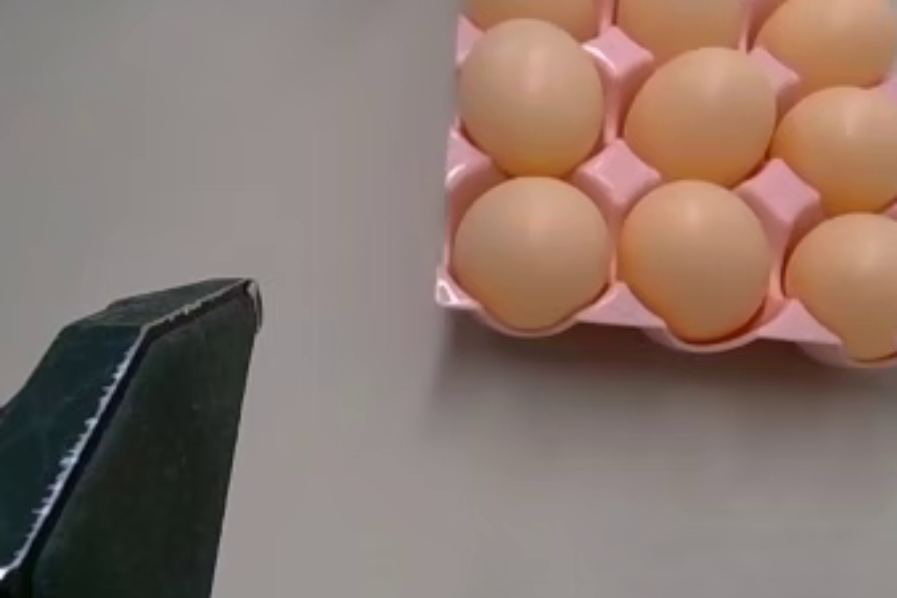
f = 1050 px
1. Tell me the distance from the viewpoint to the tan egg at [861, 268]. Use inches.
10.4 inches.
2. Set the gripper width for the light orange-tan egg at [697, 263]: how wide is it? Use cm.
4.1 centimeters.
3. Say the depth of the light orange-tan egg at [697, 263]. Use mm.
258 millimeters.
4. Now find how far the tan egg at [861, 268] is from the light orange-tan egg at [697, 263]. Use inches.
1.7 inches.
